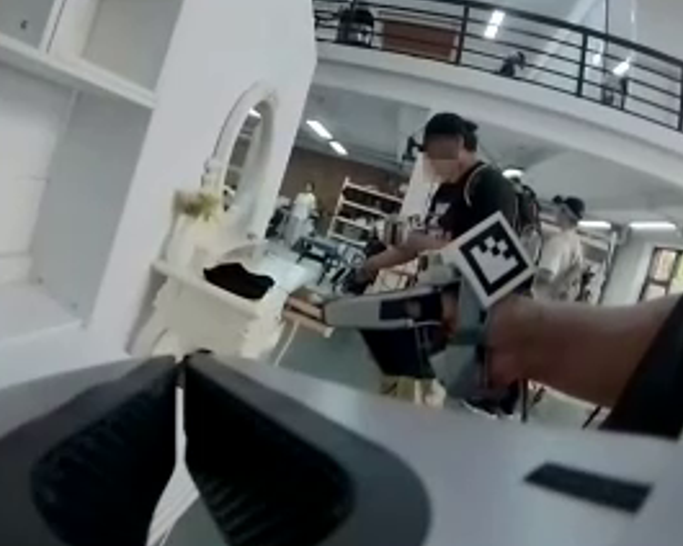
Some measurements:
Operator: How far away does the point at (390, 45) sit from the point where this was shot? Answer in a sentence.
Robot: Looking through the camera, the point at (390, 45) is about 13.2 feet away.
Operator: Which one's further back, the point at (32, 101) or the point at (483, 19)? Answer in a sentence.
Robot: Out of the point at (32, 101) and the point at (483, 19), the one further from the camera is the point at (483, 19).
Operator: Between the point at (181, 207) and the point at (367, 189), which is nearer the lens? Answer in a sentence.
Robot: Of the point at (367, 189) and the point at (181, 207), the one in front from the camera's view is the point at (181, 207).
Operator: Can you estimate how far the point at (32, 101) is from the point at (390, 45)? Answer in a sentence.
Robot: Measured in 3D, the distance from the point at (390, 45) to the point at (32, 101) is 14.0 feet.
